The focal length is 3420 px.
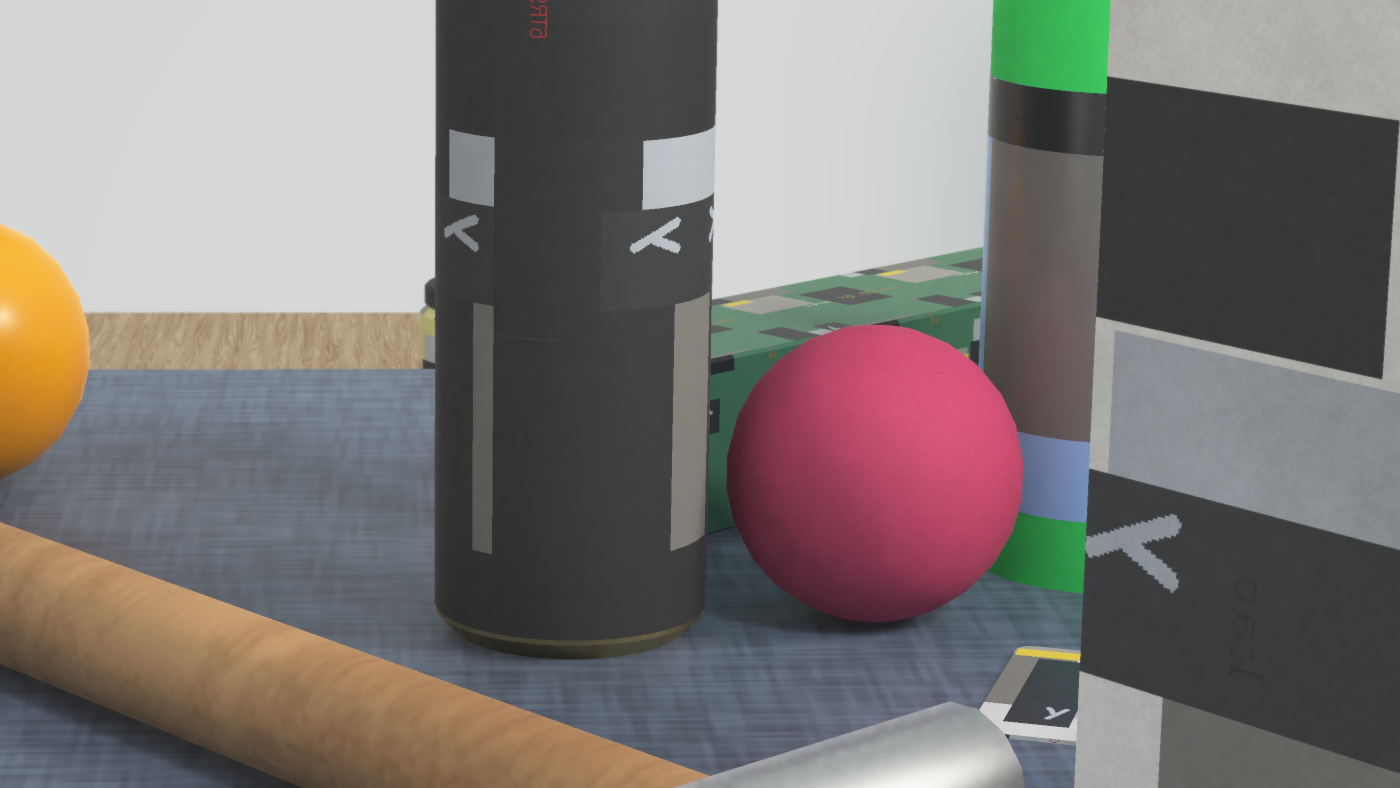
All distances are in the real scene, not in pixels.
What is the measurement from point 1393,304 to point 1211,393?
29mm

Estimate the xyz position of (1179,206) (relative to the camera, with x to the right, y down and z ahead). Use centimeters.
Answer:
(5.7, -2.2, 40.6)

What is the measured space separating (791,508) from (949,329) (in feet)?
0.478

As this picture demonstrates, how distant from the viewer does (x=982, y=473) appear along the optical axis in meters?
0.654

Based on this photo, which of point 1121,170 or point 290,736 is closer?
point 1121,170

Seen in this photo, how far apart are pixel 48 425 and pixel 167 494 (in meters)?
0.031

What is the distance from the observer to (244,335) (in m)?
4.960

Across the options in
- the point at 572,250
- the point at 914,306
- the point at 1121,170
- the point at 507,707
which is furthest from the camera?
the point at 914,306

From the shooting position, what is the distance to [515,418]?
0.637 meters

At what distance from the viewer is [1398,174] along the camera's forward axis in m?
0.381

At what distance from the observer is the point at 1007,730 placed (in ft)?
2.008

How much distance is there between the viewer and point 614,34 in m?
0.621

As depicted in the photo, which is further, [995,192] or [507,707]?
[995,192]

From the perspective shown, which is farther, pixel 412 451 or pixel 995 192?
pixel 412 451

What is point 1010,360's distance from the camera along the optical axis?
701mm

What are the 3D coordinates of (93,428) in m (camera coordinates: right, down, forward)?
(-0.146, 0.008, 0.822)

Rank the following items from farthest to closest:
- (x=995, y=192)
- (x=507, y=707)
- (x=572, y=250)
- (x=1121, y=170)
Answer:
(x=995, y=192), (x=572, y=250), (x=507, y=707), (x=1121, y=170)

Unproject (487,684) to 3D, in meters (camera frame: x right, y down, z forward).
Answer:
(-0.039, 0.054, 0.635)

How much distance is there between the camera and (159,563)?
709 millimetres

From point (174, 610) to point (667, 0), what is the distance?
14.2 cm

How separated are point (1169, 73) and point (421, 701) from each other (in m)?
0.194

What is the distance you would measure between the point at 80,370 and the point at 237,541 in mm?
62

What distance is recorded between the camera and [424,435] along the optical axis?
82.2 cm
